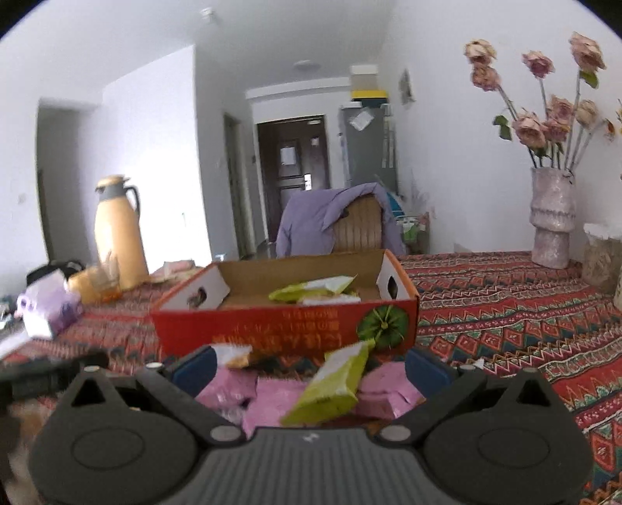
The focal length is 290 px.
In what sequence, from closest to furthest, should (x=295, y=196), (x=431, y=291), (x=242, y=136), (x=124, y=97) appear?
(x=431, y=291) → (x=295, y=196) → (x=124, y=97) → (x=242, y=136)

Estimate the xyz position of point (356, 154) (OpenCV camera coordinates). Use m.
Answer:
(0.480, -1.367, 2.905)

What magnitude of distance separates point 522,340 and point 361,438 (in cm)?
35.7

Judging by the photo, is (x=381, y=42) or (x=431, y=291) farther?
(x=381, y=42)

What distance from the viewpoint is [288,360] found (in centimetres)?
33.2

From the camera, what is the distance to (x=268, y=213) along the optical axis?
4902 mm

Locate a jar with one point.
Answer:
(601, 260)

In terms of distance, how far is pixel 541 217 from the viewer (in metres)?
0.515

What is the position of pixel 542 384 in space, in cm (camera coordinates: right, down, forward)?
(6.7, 3.0, 6.0)

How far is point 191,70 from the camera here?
223.1 cm

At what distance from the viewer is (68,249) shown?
2945mm

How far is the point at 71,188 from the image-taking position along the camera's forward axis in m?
2.676

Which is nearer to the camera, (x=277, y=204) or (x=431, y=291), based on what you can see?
(x=431, y=291)

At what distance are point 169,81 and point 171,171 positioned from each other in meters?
1.058

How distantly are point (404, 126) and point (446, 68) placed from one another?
3.853ft

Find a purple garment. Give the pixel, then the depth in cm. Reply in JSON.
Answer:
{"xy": [308, 220], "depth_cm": 127.5}

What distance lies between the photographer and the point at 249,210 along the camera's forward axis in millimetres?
4113

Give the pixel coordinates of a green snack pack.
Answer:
[311,289]

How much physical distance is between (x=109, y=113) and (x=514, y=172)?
3853 millimetres

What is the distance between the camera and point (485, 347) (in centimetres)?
30.1

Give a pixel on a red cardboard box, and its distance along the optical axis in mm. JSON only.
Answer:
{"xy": [280, 324], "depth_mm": 317}
